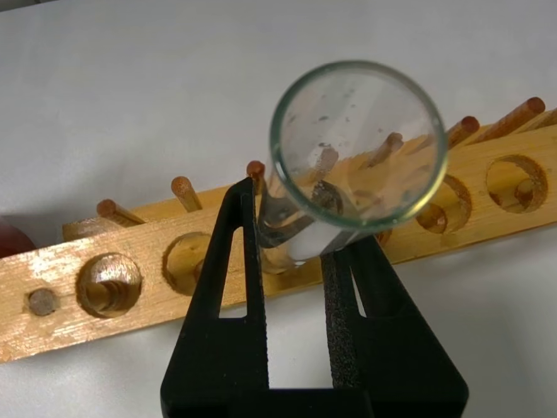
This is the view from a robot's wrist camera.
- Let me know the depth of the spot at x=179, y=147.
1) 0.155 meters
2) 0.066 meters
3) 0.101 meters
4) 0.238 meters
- 4) 0.238 meters
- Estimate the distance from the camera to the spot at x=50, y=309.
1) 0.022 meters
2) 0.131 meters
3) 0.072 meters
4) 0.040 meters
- 2) 0.131 meters
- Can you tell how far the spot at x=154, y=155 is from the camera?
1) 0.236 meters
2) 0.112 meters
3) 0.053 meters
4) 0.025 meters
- 1) 0.236 meters
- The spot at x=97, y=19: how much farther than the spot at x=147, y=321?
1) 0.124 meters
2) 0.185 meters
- 1) 0.124 meters
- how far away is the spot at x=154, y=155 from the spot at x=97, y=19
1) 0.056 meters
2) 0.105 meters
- 2) 0.105 meters
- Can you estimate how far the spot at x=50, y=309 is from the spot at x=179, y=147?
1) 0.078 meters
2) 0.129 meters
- 2) 0.129 meters
